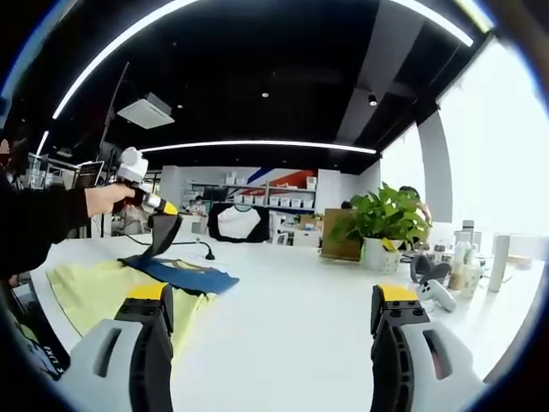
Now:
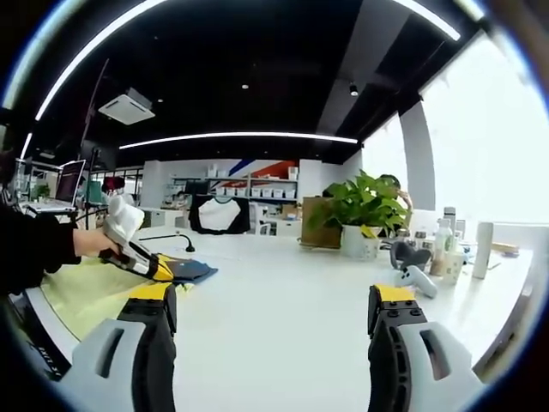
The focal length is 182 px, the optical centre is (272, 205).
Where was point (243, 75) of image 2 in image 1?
[262, 84]
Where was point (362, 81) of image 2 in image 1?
[381, 91]
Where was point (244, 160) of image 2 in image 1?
[263, 169]
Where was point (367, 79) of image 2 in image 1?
[386, 88]
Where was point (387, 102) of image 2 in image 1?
[405, 112]
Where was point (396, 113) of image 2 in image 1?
[414, 123]
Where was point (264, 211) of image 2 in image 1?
[282, 220]
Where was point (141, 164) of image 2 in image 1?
[160, 168]
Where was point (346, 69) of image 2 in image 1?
[365, 77]
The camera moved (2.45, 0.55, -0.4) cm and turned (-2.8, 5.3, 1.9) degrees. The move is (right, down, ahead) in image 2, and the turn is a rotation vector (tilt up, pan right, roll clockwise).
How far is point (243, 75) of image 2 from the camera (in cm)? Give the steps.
In image 1: (262, 84)
Lens distortion: too large to triangulate
Depth ≈ 226.7 cm
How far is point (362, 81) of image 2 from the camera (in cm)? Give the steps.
In image 1: (381, 91)
Lens distortion: too large to triangulate
Depth ≈ 190.1 cm
